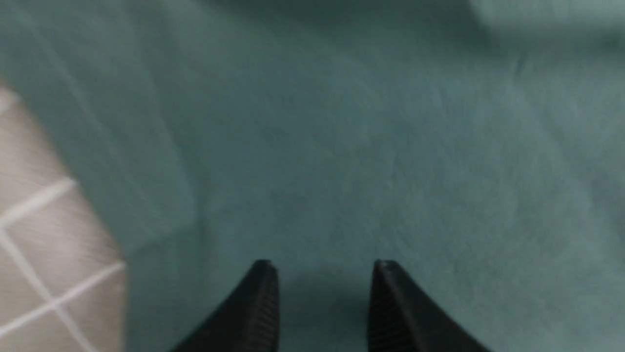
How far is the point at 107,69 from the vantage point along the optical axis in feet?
0.525

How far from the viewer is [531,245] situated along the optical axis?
0.521 ft

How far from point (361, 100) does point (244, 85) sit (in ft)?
0.136

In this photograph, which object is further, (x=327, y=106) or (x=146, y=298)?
(x=146, y=298)

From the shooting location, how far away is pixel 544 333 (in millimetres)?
167

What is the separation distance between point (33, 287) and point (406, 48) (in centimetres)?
17.5

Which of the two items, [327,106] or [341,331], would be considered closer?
[327,106]

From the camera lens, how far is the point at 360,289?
0.559 feet

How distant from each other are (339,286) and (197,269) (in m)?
0.057

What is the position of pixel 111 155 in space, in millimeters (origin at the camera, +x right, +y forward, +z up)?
(-77, 167, 10)

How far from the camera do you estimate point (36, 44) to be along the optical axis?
16.1cm

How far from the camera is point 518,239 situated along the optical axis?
159 mm

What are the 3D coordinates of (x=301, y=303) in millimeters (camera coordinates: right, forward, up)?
(-5, 175, -48)

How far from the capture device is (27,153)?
0.558 feet

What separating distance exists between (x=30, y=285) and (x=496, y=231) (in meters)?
0.186

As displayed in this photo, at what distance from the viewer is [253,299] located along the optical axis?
9.2 centimetres

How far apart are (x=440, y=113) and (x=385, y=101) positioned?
0.062 feet

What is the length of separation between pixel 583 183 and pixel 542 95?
0.111 ft

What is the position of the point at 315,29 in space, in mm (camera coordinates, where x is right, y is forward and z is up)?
(0, 147, 51)

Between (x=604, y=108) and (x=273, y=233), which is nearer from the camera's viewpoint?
(x=604, y=108)

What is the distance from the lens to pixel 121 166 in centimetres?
16.8
